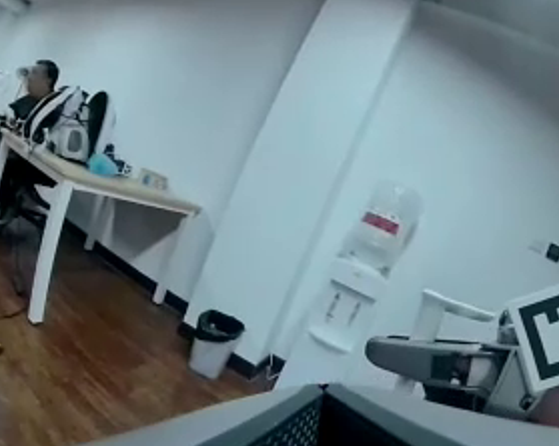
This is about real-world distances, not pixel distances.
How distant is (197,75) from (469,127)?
196.9cm

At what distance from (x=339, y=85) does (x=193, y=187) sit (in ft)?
3.93

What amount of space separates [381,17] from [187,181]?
1678 mm

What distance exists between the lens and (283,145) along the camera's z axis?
1.69m

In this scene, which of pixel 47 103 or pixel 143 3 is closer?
pixel 47 103

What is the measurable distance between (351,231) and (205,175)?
3.644 feet

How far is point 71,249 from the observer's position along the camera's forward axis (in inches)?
89.19

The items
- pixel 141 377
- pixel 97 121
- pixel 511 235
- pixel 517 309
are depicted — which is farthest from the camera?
pixel 97 121

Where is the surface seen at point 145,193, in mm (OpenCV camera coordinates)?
(-739, -168, 1621)

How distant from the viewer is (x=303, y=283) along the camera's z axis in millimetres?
1780

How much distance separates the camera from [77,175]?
1.26m

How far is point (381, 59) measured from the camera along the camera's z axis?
1.55 m

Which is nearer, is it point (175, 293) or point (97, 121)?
point (97, 121)

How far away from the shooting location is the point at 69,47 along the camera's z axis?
3.01m

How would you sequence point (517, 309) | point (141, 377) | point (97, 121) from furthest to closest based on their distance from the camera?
point (97, 121), point (141, 377), point (517, 309)

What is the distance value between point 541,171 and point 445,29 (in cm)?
110.5

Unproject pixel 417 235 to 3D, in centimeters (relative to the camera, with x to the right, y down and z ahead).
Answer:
(77.8, 6.3, 159.4)

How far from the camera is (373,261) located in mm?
1500

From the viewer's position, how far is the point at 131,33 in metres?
2.60

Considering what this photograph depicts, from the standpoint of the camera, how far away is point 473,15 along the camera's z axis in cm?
153.4

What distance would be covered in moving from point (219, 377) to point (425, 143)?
176.8 centimetres

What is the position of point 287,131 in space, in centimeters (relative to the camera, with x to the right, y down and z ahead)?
(4.0, -52.4, 168.8)

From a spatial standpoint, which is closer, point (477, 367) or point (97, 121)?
point (477, 367)
